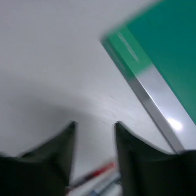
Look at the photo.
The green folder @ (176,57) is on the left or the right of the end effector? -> right
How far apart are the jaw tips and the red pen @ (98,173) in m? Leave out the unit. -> 0.146
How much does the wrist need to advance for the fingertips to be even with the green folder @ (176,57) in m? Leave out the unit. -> 0.142
